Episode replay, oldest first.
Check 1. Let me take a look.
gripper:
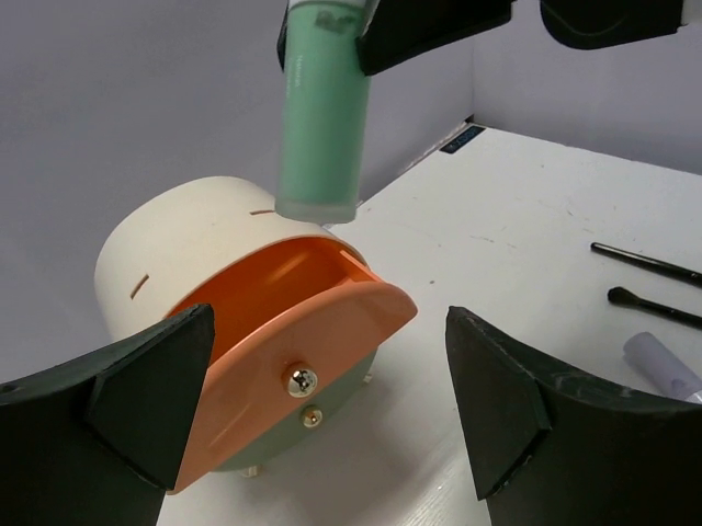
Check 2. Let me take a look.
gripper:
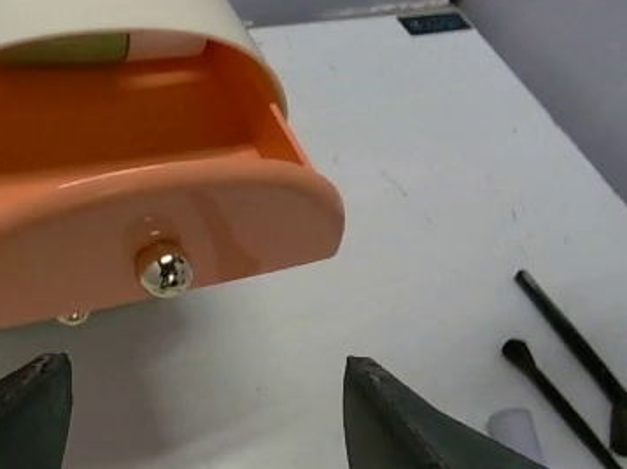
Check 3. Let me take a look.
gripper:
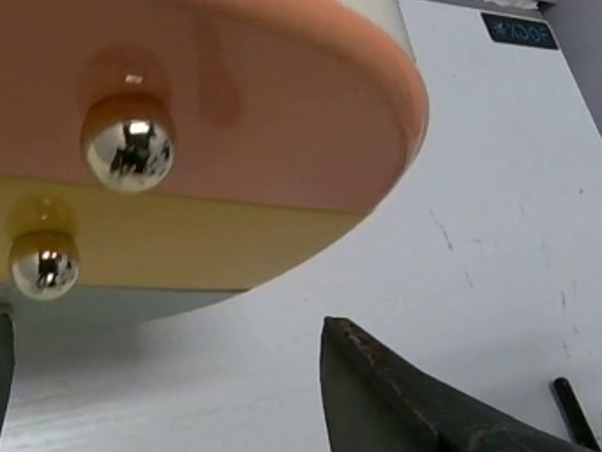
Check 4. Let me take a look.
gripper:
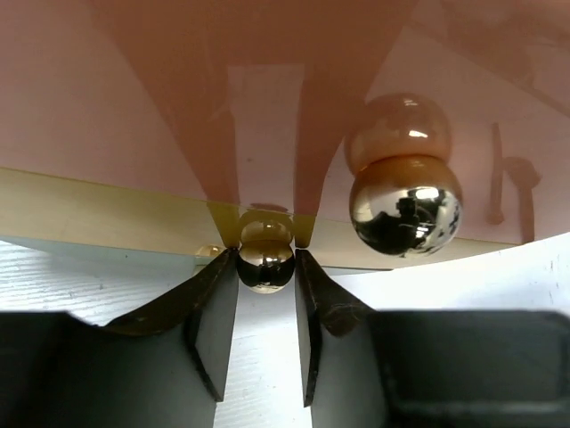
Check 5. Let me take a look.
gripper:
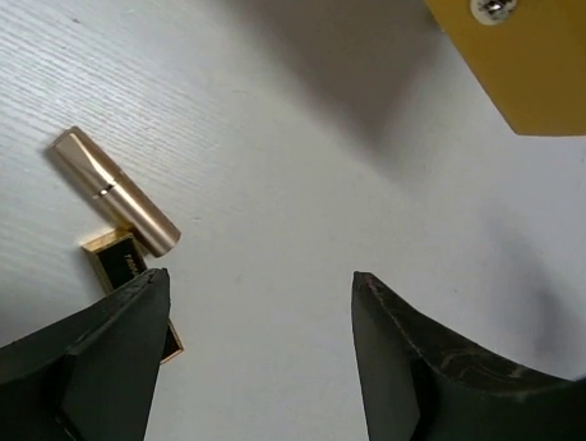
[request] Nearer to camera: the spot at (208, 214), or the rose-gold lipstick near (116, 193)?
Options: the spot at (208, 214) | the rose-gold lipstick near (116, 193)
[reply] the rose-gold lipstick near (116, 193)
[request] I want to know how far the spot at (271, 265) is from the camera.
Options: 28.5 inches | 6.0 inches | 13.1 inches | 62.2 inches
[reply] 13.1 inches
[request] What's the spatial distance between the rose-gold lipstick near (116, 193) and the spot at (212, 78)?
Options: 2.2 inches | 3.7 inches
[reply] 3.7 inches
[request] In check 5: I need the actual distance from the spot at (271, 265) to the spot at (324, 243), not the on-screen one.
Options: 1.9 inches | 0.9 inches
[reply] 1.9 inches
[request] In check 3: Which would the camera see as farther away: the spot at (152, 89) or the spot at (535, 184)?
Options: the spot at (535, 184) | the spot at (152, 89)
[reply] the spot at (535, 184)
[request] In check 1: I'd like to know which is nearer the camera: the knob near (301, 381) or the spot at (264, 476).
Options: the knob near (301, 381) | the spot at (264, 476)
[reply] the knob near (301, 381)
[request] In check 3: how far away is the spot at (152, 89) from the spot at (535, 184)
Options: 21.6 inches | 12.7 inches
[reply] 21.6 inches
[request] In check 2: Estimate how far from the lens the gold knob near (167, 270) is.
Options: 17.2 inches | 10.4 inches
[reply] 10.4 inches
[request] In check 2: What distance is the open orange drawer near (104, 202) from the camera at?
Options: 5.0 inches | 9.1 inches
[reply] 9.1 inches
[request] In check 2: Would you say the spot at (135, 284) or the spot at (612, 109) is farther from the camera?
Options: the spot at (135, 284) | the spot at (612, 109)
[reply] the spot at (612, 109)
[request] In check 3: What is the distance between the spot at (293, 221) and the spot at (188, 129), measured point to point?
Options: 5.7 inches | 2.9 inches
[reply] 2.9 inches
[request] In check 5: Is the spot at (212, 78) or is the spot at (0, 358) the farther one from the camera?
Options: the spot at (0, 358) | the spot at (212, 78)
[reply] the spot at (212, 78)
